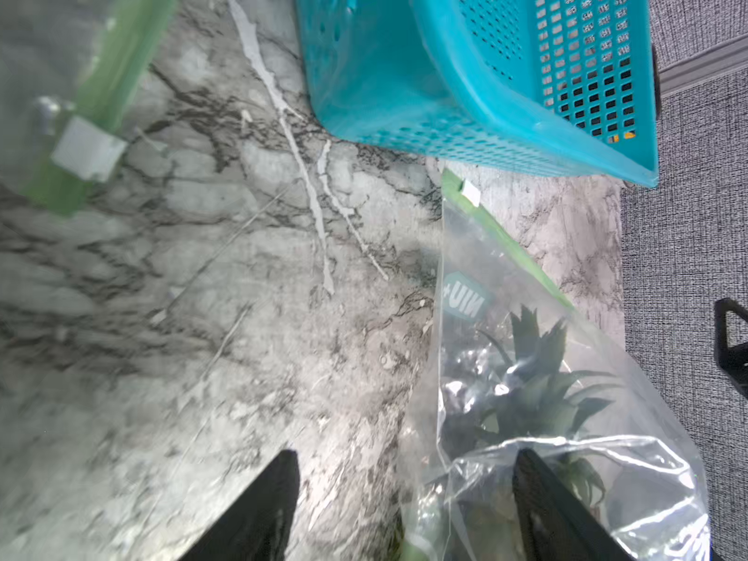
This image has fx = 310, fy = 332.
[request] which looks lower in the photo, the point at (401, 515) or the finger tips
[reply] The point at (401, 515).
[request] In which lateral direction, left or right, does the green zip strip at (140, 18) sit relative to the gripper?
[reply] Left.
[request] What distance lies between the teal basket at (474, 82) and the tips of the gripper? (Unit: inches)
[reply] Around 4.0 inches.
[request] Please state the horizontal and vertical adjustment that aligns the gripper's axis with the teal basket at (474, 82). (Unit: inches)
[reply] Right 0.7 inches; up 3.7 inches.
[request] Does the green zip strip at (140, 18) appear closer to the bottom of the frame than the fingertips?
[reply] No.
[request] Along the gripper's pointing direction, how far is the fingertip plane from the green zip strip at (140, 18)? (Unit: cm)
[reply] Around 4.7 centimeters.
